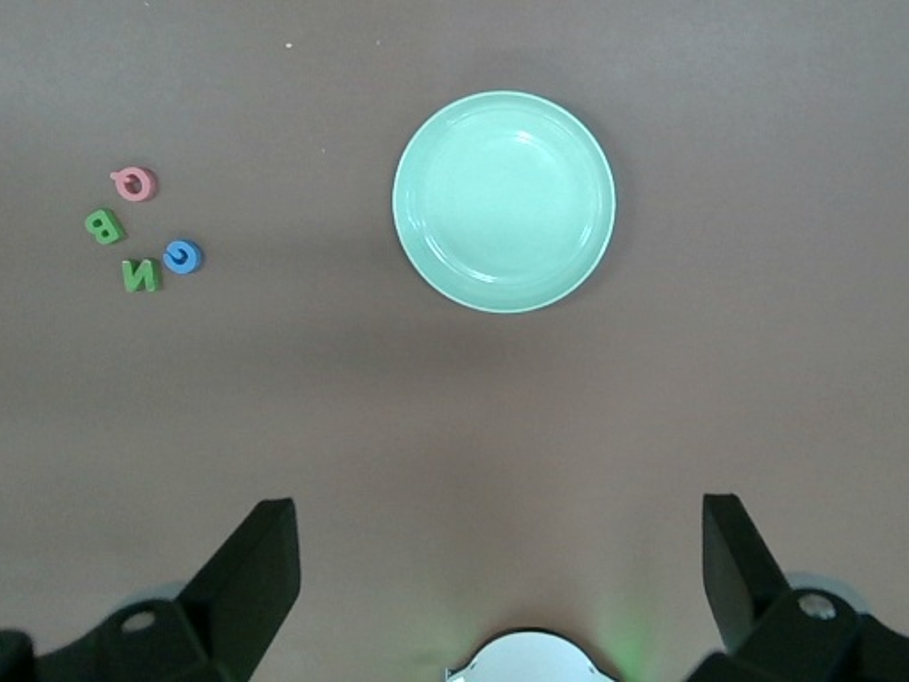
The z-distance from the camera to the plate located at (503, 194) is 63.2 cm.
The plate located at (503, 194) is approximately 19.8 cm in width.
